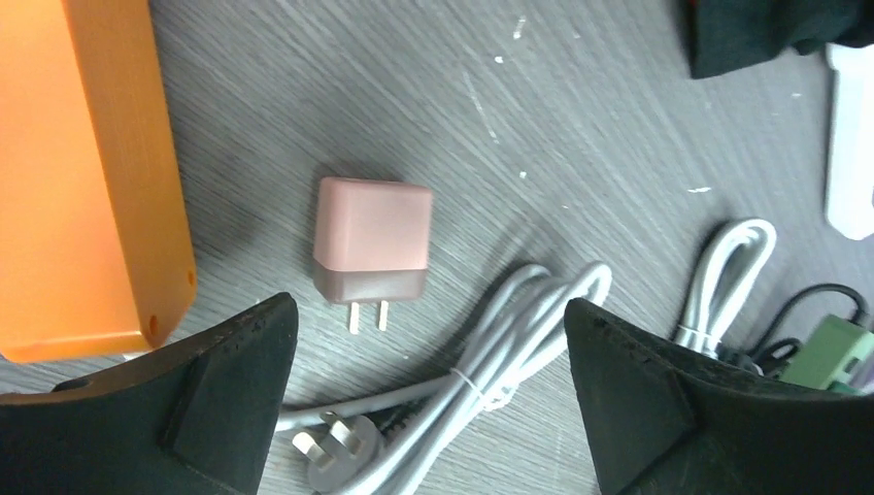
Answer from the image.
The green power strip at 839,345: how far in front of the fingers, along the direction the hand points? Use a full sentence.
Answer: Along the gripper's pointing direction, the green power strip at 839,345 lies ahead of the fingertips by 0.09 m.
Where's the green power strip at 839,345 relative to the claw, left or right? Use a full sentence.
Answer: To line up with the green power strip at 839,345, the gripper must shift right.
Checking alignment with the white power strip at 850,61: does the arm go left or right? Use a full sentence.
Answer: With the gripper as reference, the white power strip at 850,61 sits to the right.
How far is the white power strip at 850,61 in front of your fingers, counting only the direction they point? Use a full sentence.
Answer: The gripper's remaining advance to be level with the white power strip at 850,61 is 0.23 m.
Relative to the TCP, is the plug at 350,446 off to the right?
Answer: no
